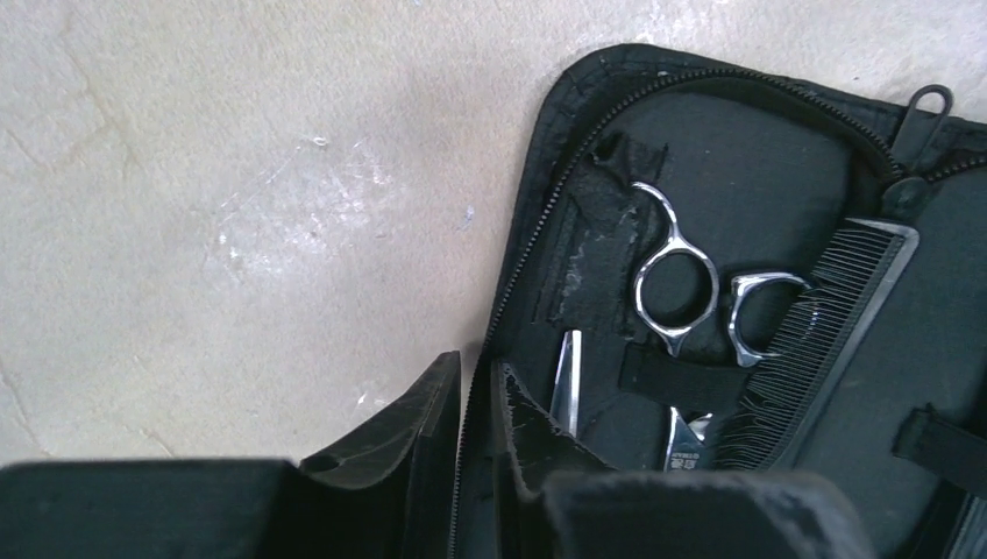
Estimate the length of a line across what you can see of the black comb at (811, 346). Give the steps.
Physical size ≈ 2.1 cm
Edges: (779, 328), (847, 366)
Size in the image = sqrt((847 - 779)^2 + (366 - 328)^2) = 78 px
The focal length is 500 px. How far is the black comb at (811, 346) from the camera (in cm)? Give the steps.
Depth = focal length * physical size / size in the image = 500 * 2.1 / 78 = 13.5 cm
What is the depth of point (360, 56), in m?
0.131
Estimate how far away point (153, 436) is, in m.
0.168
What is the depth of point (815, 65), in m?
0.131
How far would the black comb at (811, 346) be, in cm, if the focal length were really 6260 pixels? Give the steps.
Depth = focal length * physical size / size in the image = 6260 * 2.1 / 78 = 168.5 cm
